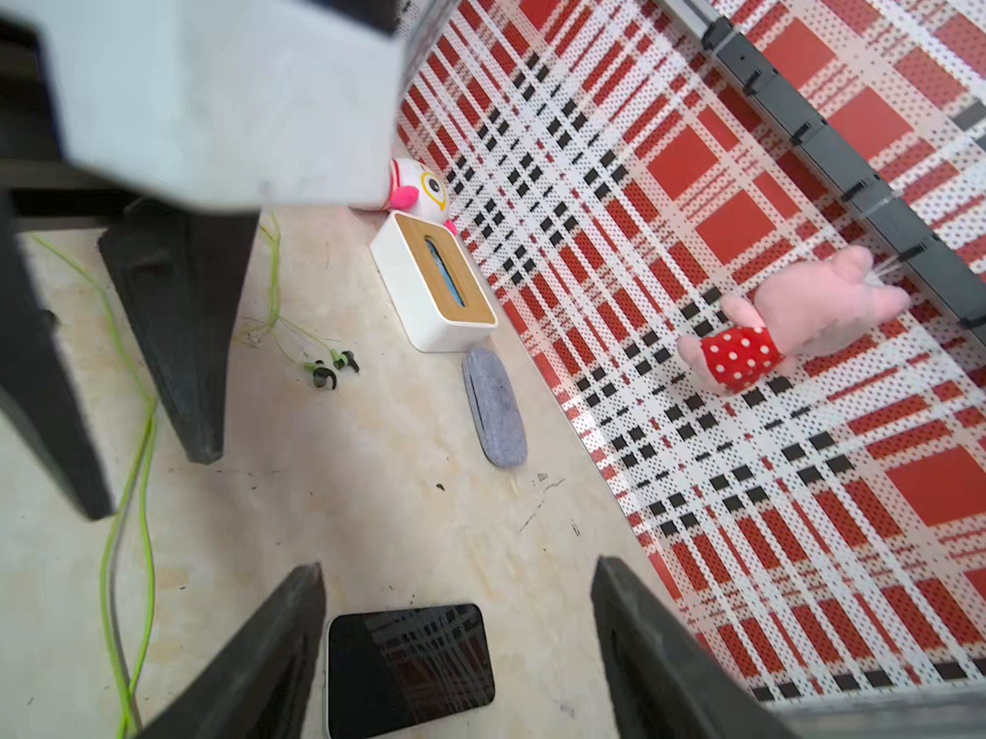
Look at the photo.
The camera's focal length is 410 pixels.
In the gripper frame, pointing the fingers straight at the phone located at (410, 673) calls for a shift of 3.5 centimetres left and 24.9 centimetres down.
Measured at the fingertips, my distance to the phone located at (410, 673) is 27.9 centimetres.
